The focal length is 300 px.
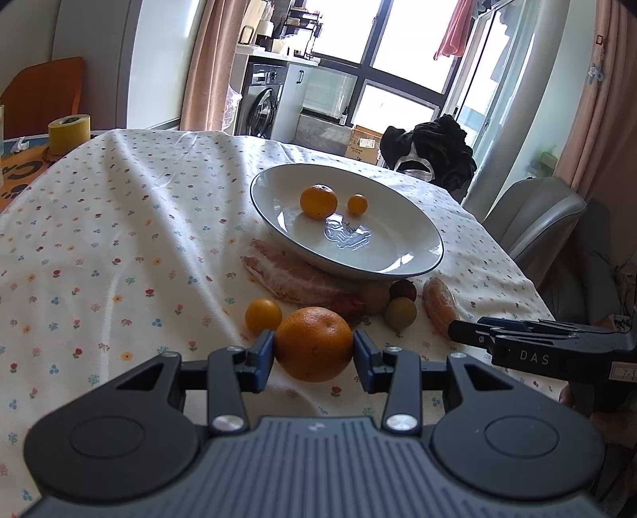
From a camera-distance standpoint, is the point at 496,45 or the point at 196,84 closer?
the point at 196,84

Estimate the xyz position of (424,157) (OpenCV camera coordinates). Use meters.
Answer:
(0.478, -0.470, 1.171)

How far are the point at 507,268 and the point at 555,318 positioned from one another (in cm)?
99.2

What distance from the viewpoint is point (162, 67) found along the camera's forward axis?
771mm

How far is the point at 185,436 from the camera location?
0.051m

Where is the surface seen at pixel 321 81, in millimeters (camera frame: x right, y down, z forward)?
(66, -1793, 2489)

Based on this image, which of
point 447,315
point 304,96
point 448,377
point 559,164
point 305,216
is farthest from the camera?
point 304,96

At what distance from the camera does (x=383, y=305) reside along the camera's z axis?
0.235 metres

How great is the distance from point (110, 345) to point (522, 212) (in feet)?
4.483

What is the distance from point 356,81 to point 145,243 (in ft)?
9.329

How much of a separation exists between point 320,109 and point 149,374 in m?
3.029

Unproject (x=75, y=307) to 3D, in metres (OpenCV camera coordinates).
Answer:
(-0.172, 0.030, 0.160)

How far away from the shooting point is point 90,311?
162 mm

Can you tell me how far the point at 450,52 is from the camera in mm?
1528

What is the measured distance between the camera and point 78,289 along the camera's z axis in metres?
0.170

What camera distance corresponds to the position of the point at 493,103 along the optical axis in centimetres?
122.2

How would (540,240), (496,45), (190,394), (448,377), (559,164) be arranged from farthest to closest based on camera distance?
1. (496,45)
2. (559,164)
3. (540,240)
4. (190,394)
5. (448,377)

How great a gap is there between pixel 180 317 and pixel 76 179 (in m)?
0.265

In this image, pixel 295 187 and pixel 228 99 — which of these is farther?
pixel 228 99

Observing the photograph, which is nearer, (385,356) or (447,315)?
(385,356)

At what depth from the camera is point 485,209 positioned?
4.047 feet

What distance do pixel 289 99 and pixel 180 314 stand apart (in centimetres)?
243.9

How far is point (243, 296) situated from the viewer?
218 mm
